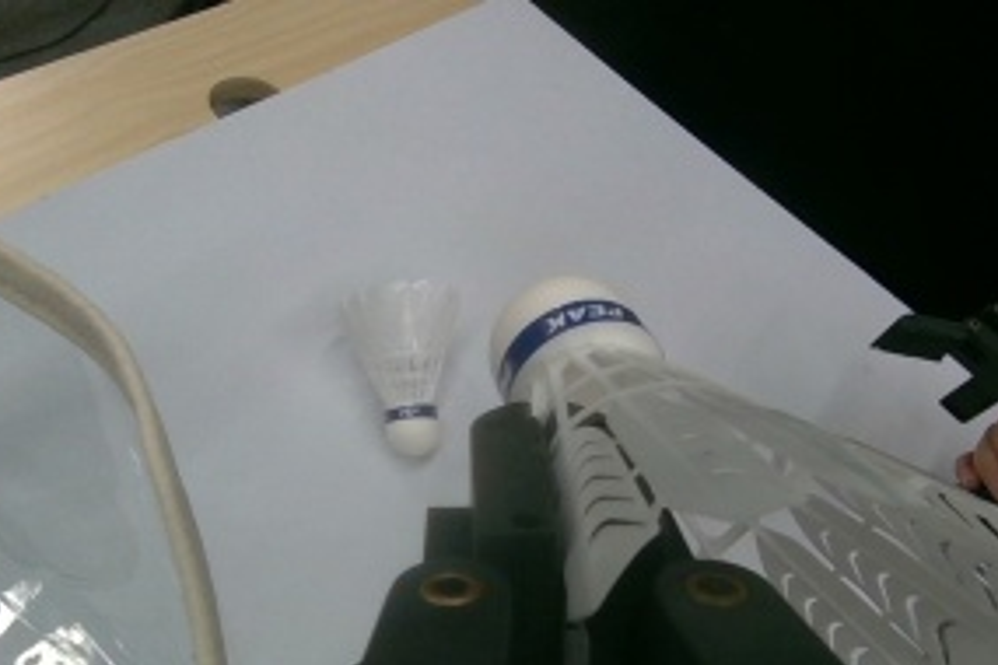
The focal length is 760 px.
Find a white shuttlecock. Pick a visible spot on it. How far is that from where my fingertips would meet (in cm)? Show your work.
Where the fingertips would meet: pixel (531, 470), depth ~ 11.4 cm
White shuttlecock: pixel (400, 313), depth ~ 35.9 cm
Ahead = object depth - fingertip depth = 35.9 - 11.4 = 24.5 cm
Right of the fingertips ~ -4.1 cm
Down from the fingertips ~ -5.8 cm
Straight-line distance = sqrt(ahead**2 + right**2 + down**2) = sqrt(24.5**2 + (-4.1)**2 + (-5.8)**2) = 25.5 cm
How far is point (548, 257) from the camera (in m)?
0.470
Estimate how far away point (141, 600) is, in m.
0.313
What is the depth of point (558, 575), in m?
0.081
